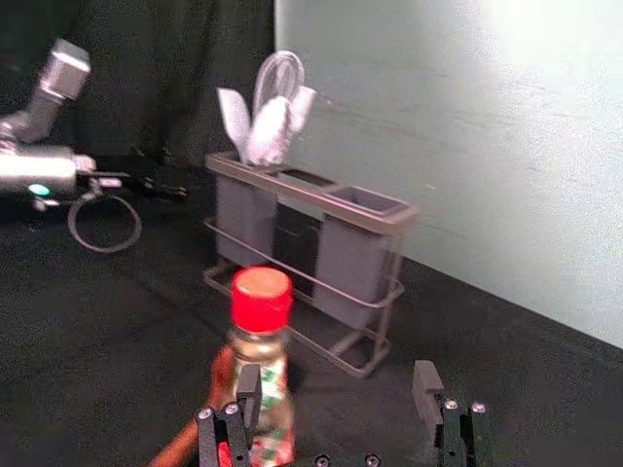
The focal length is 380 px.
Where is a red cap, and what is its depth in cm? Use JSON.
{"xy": [260, 289], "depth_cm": 19.8}
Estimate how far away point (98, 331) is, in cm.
39.1
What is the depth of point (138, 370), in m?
0.350
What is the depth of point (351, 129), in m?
0.967
